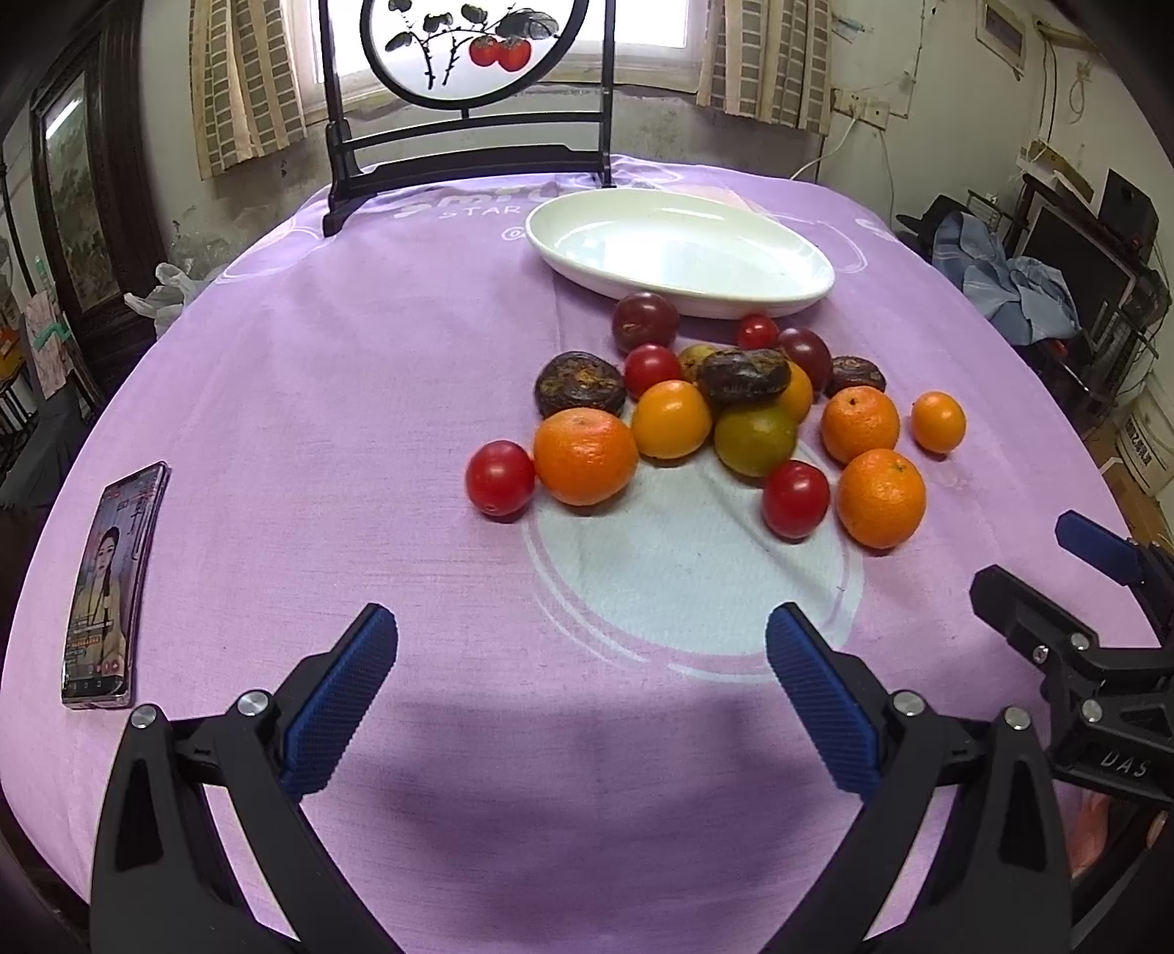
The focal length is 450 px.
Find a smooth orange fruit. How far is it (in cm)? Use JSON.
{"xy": [585, 452], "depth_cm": 17.4}
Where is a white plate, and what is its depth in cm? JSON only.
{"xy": [719, 260], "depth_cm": 34.8}
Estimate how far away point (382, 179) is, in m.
0.454
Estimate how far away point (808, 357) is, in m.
0.222
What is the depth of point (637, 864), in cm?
10.6
